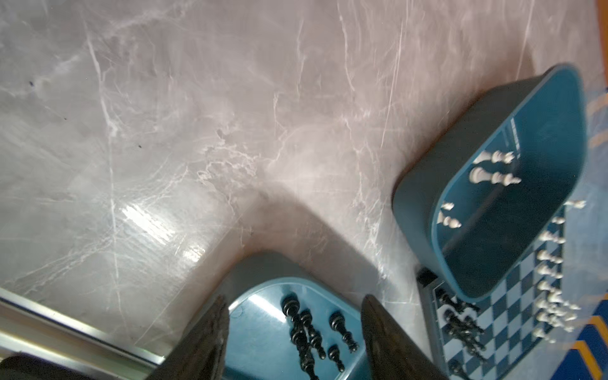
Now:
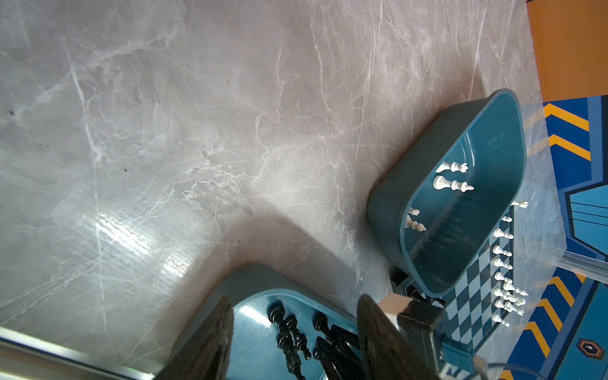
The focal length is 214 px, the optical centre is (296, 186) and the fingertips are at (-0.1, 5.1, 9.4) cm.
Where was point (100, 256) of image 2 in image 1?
[115, 233]
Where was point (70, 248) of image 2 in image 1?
[86, 223]
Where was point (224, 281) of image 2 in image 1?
[237, 268]
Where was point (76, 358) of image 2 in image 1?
[93, 334]
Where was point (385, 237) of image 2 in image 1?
[413, 232]
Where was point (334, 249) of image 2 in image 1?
[355, 242]
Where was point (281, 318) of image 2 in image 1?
[296, 312]
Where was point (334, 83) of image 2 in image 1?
[359, 59]
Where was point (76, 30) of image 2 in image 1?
out of view
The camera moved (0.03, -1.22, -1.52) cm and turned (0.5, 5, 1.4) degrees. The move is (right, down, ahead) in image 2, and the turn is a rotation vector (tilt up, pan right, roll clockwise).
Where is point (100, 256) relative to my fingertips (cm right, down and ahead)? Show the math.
In image 1: (115, 233)
Lens distortion: small
With the camera's turn undone = (115, 233) rotated by (-0.5, -5, -1.4) degrees = (81, 244)
Shift in x = 81 - 100 = -19 px
Pixels from centre = 81 - 296 = -215 px
Depth = (focal length * move right - pixels from centre * move ahead) / shift = (214 * 0.03 - (-215) * (-1.52)) / (-19) = (6.42 - 326.8) / (-19) = -320.38 / (-19) = 16.9 cm
Right of the camera ~ -15.5 cm
Down from the camera ~ 5.2 cm
From the fingertips = (right, down, depth) - fingertips = (-15.5, 5.2, 16.9) - (-0.1, 5.1, 9.4) = (-15.4, 0.1, 7.5) cm
If I closed now, would that point be between the fingertips? no
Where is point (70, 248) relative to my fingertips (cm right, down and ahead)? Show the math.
In image 1: (86, 223)
Lens distortion: small
With the camera's turn undone = (86, 223) rotated by (-0.5, -5, -1.4) degrees = (47, 235)
Shift in x = 47 - 70 = -23 px
Pixels from centre = 47 - 296 = -249 px
Depth = (focal length * move right - pixels from centre * move ahead) / shift = (214 * 0.03 - (-249) * (-1.52)) / (-23) = (6.42 - 378.48) / (-23) = -372.06 / (-23) = 16.2 cm
Right of the camera ~ -17.2 cm
Down from the camera ~ 4.4 cm
From the fingertips = (right, down, depth) - fingertips = (-17.2, 4.4, 16.2) - (-0.1, 5.1, 9.4) = (-17.1, -0.7, 6.8) cm
If I closed now, would that point be between the fingertips? no
